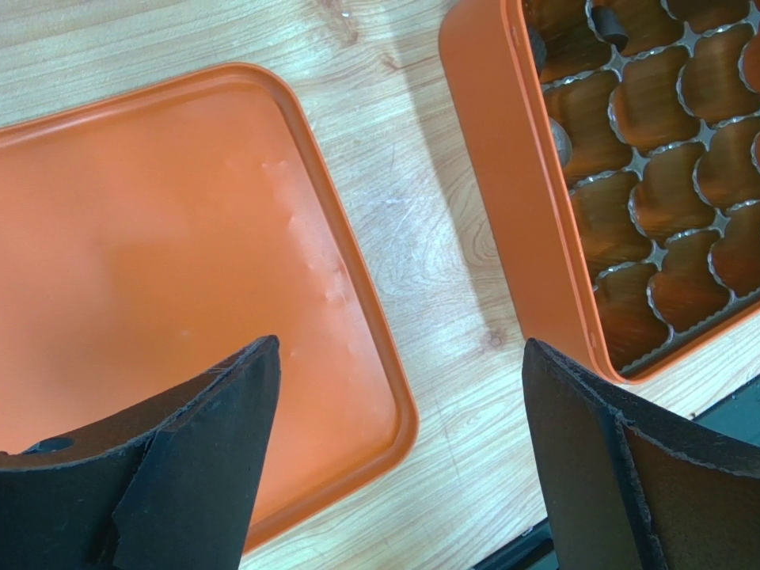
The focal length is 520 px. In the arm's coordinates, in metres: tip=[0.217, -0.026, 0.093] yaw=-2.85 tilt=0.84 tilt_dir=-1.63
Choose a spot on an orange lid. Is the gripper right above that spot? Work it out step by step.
Orange lid: at (120, 232)
Where the gripper would land: (333, 313)
Offset right in the picture ≈ -0.083 m
Offset up in the picture ≈ 0.034 m
Picture right, in the arm's axes = (cos(yaw), sin(yaw)) = (cos(-2.85), sin(-2.85)) = (-0.958, -0.287)
Picture up, in the arm's axes = (-sin(yaw), cos(yaw)) = (0.287, -0.958)
Move = offset right × picture right + offset up × picture up = -0.083 × (-0.958, -0.287) + 0.034 × (0.287, -0.958) = (0.089, -0.009) m
New position = tip + move = (0.217, -0.026) + (0.089, -0.009) = (0.306, -0.035) m
Length of the move = √(0.089² + (-0.009)²) = 0.089 m
Lined up (within 0.02 m)? 0.089 ≥ 0.02, so no
